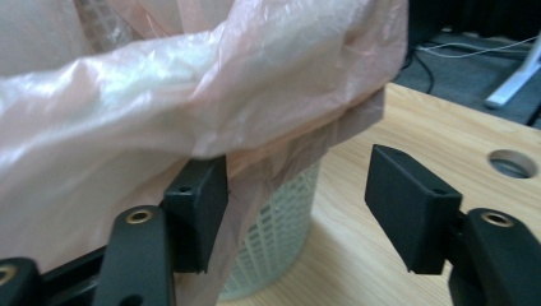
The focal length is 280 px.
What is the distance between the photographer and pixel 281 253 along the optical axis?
24.8 cm

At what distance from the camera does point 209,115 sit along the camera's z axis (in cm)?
9.0

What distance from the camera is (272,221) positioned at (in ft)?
0.682

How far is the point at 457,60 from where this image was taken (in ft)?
5.449

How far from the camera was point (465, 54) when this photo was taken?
1695 millimetres

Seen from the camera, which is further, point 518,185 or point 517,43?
point 517,43

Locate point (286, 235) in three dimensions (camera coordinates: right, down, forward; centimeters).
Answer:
(1.4, 7.0, 23.6)

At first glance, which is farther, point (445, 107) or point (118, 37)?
point (445, 107)

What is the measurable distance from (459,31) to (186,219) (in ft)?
7.630

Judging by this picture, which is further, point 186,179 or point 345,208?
point 345,208

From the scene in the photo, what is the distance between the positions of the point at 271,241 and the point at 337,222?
117 mm

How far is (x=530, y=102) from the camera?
4.278ft

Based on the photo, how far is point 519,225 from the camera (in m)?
0.062

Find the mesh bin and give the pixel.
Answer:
[281, 235]

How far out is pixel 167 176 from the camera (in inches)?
3.97

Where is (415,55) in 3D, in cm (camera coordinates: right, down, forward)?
(93.0, -62.3, 176.5)

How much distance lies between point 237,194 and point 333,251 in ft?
0.673

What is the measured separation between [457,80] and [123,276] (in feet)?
6.090
